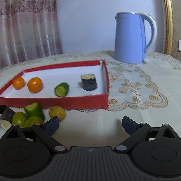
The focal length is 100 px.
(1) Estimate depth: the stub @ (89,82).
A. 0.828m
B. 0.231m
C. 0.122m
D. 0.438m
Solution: B
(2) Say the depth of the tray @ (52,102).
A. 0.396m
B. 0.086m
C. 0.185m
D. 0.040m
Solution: C
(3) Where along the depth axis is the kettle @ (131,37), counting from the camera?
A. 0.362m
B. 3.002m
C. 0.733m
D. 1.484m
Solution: A
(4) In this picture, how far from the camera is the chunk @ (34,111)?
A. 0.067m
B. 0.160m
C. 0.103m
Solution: B
